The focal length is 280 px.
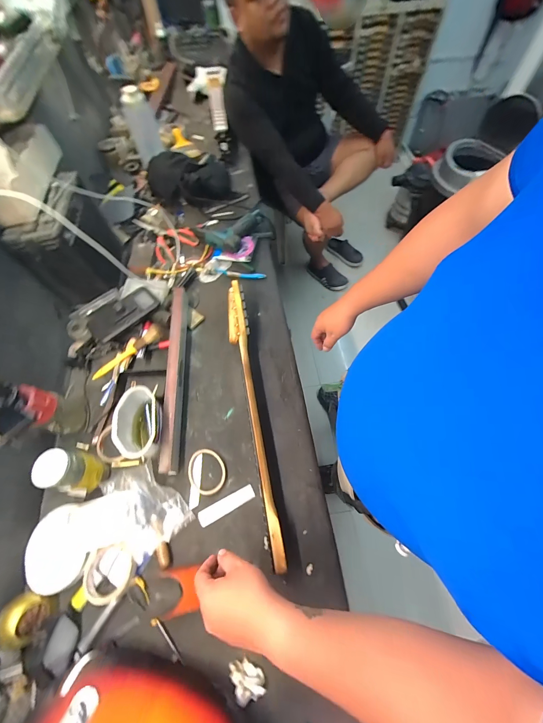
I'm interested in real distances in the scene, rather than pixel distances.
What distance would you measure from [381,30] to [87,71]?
1710mm

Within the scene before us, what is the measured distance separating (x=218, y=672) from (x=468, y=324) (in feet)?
2.177

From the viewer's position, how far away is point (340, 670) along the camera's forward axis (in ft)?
0.944

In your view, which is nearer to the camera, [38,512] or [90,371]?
[38,512]

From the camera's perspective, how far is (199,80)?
50.97 inches

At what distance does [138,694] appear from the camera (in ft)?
1.387

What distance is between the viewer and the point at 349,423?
408 mm

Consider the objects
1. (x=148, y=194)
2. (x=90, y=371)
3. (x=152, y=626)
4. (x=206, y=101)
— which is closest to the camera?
(x=152, y=626)

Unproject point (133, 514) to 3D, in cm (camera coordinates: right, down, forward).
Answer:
(-28.1, 31.3, 57.4)

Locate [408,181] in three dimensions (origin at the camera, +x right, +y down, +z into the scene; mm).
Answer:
(872, -1154, 1730)

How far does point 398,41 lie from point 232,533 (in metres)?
2.699

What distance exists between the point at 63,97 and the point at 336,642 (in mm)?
1337

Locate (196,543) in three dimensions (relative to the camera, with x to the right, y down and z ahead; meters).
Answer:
(-0.147, 0.359, 0.555)

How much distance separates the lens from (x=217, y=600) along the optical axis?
0.365 meters

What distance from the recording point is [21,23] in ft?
2.045

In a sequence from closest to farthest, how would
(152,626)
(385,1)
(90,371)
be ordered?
(152,626)
(90,371)
(385,1)

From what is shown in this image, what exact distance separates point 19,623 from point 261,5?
64.28 inches

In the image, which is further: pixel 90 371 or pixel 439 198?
pixel 439 198

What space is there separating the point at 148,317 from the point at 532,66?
2016 mm

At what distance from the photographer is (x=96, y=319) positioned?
737mm

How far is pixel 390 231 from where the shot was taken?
2037 mm

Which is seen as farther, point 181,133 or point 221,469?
point 181,133

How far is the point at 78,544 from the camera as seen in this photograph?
54.0 cm
